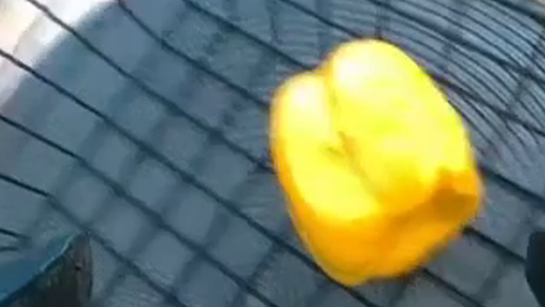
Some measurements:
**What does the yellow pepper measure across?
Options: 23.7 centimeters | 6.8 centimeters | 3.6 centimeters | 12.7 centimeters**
6.8 centimeters

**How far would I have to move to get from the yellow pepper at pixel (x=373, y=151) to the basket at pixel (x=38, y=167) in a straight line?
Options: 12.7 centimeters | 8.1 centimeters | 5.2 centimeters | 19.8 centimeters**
19.8 centimeters

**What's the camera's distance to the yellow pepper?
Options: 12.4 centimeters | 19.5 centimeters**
19.5 centimeters

